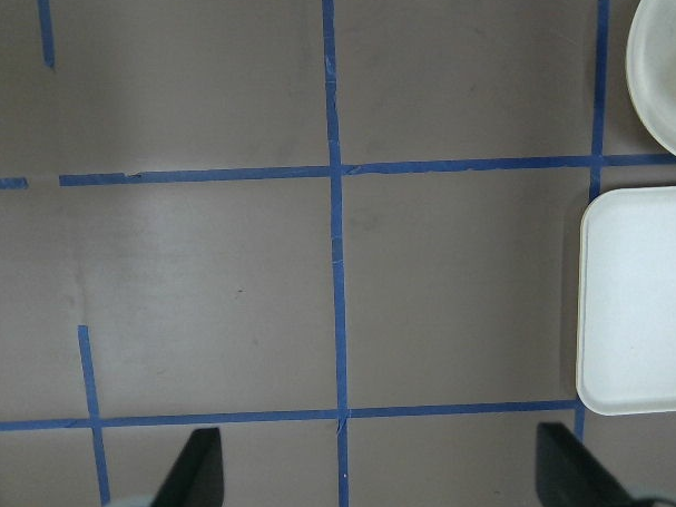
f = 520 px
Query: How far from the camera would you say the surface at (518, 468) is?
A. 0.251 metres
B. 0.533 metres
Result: B. 0.533 metres
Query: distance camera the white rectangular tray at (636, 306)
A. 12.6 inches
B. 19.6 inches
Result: B. 19.6 inches
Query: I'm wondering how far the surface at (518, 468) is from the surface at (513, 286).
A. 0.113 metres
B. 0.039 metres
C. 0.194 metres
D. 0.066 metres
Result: C. 0.194 metres
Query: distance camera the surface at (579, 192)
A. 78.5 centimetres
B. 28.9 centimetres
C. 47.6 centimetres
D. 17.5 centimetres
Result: C. 47.6 centimetres
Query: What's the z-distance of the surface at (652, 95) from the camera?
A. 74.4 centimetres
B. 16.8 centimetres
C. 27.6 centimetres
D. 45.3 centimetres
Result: D. 45.3 centimetres
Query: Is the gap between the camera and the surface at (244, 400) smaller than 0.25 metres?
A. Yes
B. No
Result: B. No
